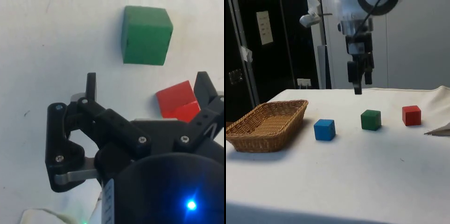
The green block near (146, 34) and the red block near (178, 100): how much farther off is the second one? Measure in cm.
8.6 cm

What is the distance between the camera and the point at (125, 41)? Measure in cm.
32.6 cm

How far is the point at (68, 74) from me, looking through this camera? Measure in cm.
39.8 cm

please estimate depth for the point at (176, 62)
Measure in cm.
39.6 cm

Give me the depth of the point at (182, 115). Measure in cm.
39.2 cm

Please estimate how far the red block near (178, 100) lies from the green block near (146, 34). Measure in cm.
12.2 cm

